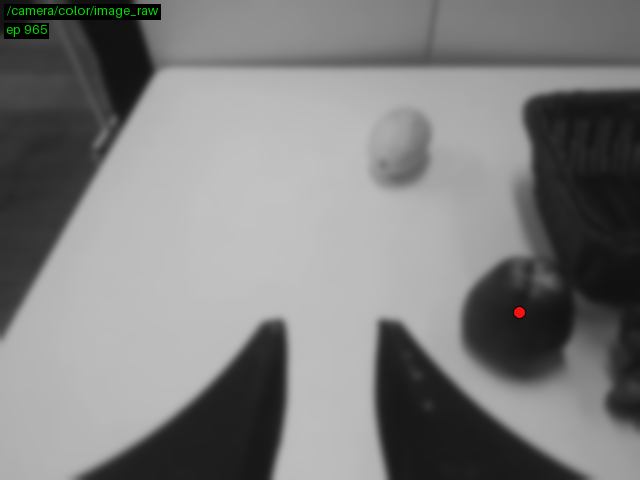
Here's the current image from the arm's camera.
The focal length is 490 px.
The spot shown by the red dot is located 9.2 inches from the end effector's fingertips.
